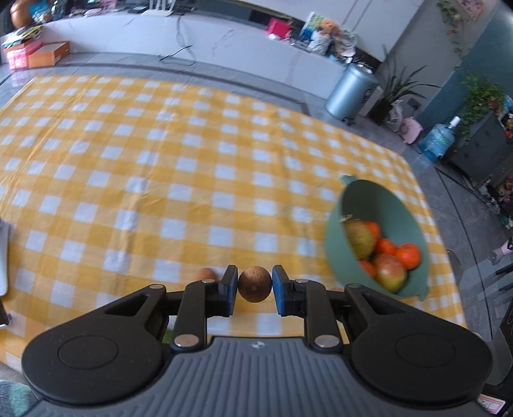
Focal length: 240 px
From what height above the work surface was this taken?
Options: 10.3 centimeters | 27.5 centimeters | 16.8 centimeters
27.5 centimeters
